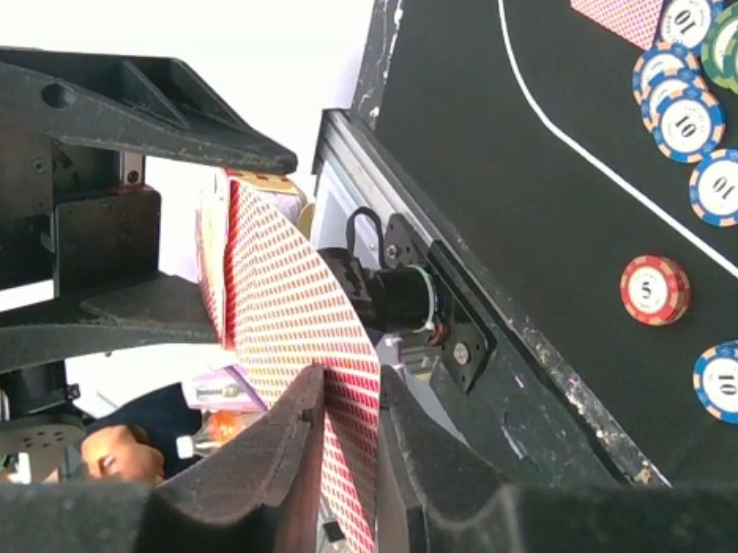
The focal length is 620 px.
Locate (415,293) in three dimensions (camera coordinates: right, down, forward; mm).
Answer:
(43, 16, 573)

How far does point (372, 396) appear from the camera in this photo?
0.12 meters

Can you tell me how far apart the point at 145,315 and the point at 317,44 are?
56.1 cm

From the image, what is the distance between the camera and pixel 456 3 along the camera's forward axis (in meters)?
0.53

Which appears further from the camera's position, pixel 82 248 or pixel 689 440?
pixel 689 440

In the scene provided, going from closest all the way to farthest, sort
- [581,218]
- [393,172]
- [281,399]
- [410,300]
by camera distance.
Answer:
[281,399] → [581,218] → [410,300] → [393,172]

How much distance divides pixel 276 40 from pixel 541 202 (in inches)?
15.67

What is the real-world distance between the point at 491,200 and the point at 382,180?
0.645 feet

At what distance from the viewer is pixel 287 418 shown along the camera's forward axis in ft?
0.34

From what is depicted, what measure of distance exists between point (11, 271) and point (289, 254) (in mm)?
138

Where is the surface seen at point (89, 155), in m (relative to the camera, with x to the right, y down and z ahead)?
(-0.109, -0.047, 0.239)

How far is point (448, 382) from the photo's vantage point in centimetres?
59.6

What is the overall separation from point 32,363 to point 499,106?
385 millimetres

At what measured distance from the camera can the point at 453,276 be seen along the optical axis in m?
0.57

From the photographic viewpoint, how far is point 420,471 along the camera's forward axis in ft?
0.27

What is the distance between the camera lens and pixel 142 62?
24.0cm

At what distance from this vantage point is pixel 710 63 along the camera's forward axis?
0.32 metres

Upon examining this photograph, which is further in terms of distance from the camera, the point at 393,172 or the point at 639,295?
the point at 393,172

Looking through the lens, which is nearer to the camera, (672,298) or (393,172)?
(672,298)

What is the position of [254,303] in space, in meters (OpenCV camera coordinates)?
(-0.035, 0.008, 0.187)

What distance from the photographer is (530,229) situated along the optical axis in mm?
470

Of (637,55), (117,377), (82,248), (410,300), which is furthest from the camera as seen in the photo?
(410,300)

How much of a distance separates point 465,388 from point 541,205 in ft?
0.62
